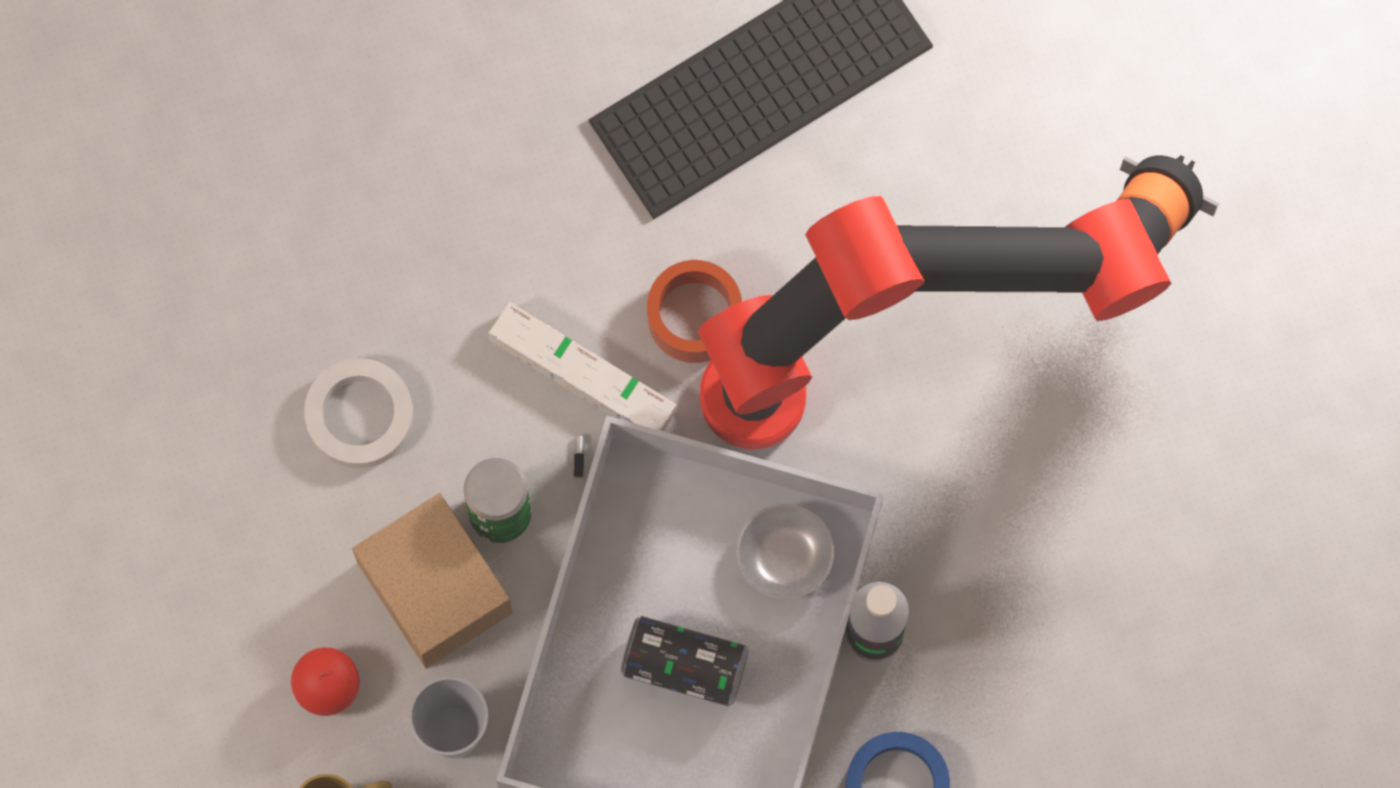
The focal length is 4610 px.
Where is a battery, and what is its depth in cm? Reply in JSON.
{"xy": [579, 456], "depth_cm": 486.5}
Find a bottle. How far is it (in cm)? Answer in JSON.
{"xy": [877, 621], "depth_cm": 467.6}
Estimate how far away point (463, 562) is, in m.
4.768
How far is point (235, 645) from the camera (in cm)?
482.8
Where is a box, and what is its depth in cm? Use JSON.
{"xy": [580, 370], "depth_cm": 486.3}
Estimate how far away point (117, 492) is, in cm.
486.6
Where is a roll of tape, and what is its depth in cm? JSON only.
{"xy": [346, 376], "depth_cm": 487.2}
